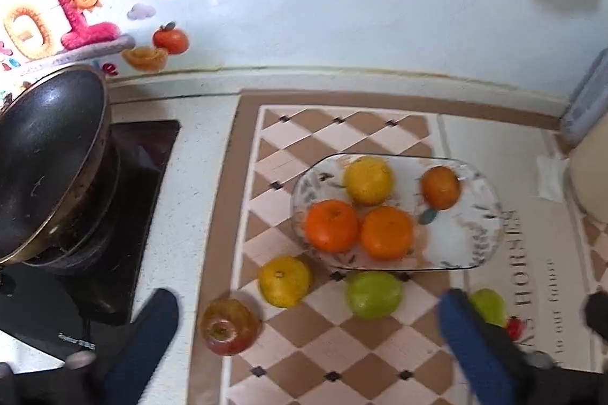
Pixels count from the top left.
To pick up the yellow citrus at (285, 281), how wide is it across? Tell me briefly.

About 0.058m across.

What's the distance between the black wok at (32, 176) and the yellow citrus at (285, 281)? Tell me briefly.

That's roughly 0.432m.

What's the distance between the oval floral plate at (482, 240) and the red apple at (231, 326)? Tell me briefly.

Straight line: 0.321m.

